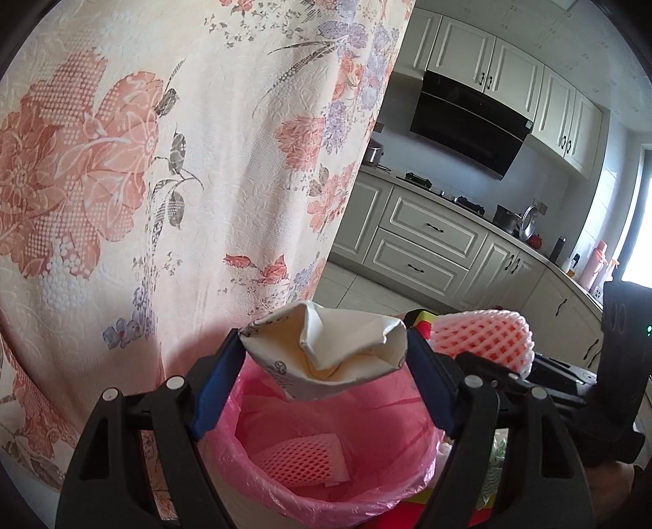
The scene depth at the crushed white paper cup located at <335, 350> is 0.100 m.
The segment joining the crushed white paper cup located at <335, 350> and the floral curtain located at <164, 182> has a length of 0.149 m.
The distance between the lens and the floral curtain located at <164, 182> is 0.136 m.
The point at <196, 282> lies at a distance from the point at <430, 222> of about 1.637 m.
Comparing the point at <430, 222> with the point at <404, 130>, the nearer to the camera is the point at <430, 222>.
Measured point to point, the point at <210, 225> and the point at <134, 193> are 0.120 m apart.
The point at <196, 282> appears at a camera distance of 0.224 m.
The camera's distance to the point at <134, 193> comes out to 0.089 m.
